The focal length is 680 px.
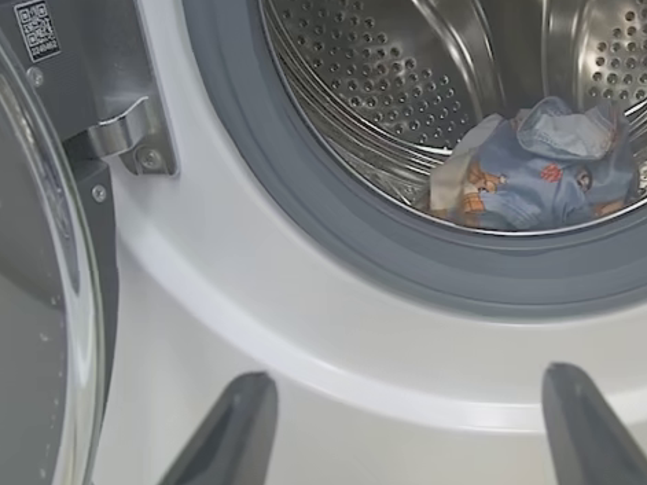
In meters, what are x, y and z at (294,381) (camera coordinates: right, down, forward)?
(-0.016, 0.082, 0.397)

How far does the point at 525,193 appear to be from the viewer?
415 millimetres

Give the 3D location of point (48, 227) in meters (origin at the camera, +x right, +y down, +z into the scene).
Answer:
(-0.069, -0.003, 0.183)

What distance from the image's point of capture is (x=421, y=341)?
39.0 centimetres

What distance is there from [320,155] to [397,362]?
5.18 inches

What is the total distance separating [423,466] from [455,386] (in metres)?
0.063

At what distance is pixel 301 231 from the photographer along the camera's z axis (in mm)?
363

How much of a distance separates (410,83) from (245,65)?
332 mm

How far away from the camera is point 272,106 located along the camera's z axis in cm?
32.5

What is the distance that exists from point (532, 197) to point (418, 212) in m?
0.075

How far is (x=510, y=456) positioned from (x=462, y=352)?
0.082 meters

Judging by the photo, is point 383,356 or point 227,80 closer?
point 227,80

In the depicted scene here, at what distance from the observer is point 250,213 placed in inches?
14.09

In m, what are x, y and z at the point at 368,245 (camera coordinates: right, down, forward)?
(0.025, 0.002, 0.361)

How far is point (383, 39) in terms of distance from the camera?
0.607 metres

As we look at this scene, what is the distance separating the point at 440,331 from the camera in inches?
15.14

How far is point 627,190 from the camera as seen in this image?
1.301 ft

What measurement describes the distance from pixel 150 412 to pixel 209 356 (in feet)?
0.230

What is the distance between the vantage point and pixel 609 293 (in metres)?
0.357
